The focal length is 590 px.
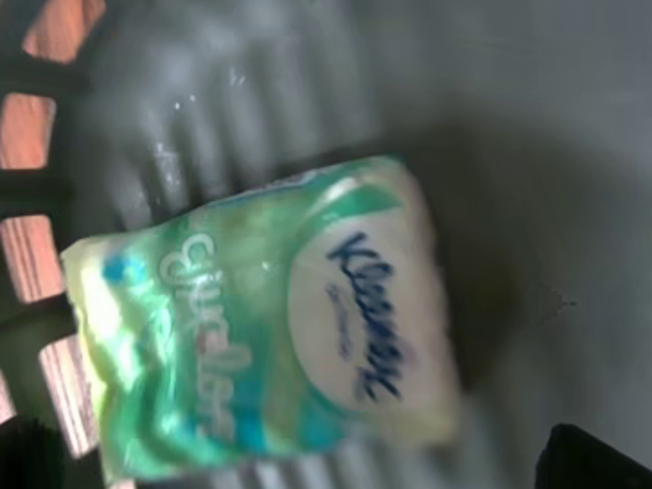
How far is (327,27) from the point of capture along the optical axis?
0.416 ft

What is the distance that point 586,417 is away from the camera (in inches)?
4.78

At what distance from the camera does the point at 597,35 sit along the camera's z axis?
0.113 m

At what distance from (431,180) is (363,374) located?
4.5cm

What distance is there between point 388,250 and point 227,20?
0.068m

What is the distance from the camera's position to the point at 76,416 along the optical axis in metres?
0.123

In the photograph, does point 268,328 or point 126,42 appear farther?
point 126,42

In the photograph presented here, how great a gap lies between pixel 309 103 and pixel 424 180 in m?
0.031

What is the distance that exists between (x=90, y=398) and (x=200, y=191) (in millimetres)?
53

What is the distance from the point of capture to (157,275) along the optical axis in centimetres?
11.2

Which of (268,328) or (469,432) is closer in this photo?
(268,328)

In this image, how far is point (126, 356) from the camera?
0.378 feet

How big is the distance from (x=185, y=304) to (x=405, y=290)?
0.136 feet

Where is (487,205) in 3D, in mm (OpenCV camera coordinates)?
(33, -8, 122)

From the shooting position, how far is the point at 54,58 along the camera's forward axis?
0.396ft

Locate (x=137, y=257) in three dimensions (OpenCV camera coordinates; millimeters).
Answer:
(-37, 3, 113)

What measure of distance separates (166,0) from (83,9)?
0.060ft

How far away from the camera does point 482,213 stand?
0.402ft

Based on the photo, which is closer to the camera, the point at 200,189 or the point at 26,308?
the point at 26,308

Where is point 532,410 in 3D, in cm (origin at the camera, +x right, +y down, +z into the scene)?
(4.3, 3.5, 12.5)

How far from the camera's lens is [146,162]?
5.55 inches
